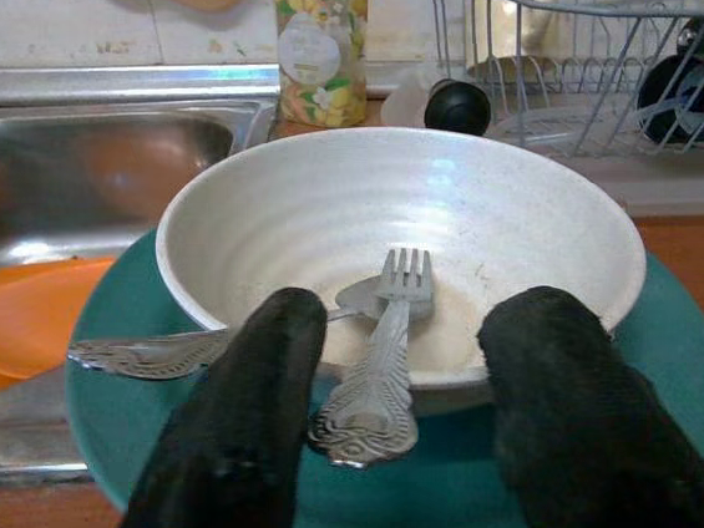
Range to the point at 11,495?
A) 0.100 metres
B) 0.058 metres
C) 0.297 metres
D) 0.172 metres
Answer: D)
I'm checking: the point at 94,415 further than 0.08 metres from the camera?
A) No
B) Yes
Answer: B)
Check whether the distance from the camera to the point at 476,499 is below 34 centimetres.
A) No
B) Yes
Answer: B)
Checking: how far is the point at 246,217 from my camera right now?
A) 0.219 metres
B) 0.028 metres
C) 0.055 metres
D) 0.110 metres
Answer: A)
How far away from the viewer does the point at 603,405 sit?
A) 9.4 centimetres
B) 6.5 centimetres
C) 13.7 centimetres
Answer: B)
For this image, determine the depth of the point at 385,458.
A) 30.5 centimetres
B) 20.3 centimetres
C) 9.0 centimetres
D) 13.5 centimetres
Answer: C)
